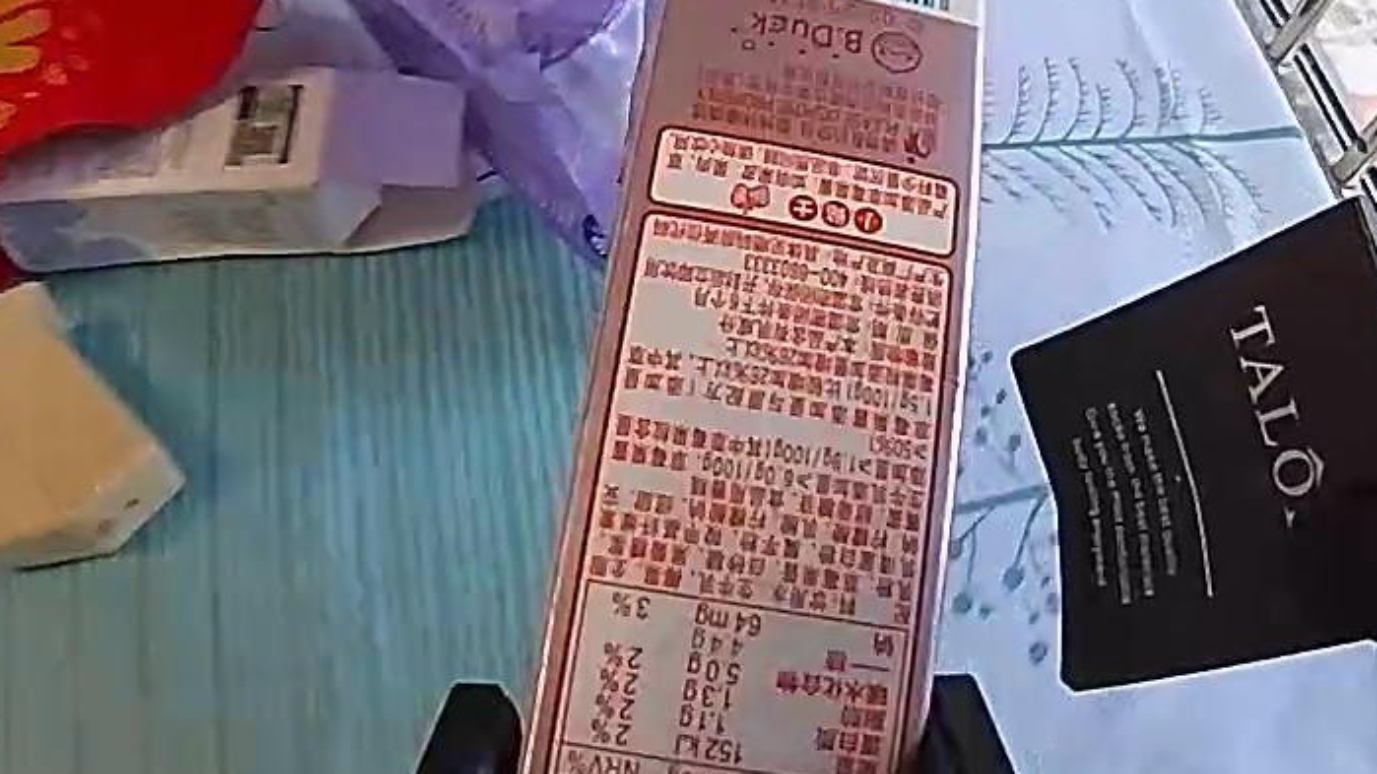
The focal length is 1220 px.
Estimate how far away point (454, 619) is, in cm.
24.6
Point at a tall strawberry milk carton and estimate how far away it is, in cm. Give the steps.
Pixel: (777, 363)
Endpoints: (575, 479), (943, 533)
Apparent size = sqrt((943 - 575)^2 + (533 - 479)^2) = 372 px
True size: about 3.3 cm
Distance from the camera = focal length * true size / apparent size = 1220 * 3.3 / 372 = 10.8 cm
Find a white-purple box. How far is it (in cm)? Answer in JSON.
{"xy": [227, 184], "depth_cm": 24.3}
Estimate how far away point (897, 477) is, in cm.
10.8
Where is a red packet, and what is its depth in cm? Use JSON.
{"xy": [30, 46], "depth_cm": 23.3}
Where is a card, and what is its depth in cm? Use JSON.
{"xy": [1232, 442], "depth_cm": 15.7}
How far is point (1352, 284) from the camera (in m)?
0.143
